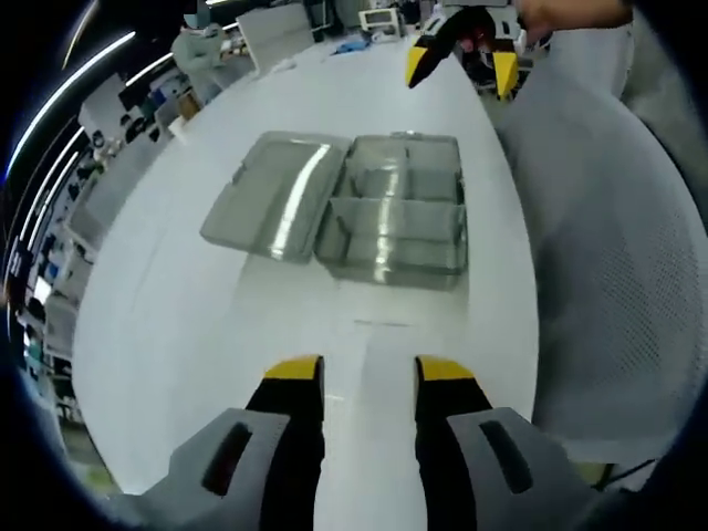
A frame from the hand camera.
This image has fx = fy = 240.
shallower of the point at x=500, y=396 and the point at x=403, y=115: the point at x=500, y=396
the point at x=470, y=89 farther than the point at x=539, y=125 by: 16.6 centimetres
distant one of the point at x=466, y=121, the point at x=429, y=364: the point at x=466, y=121
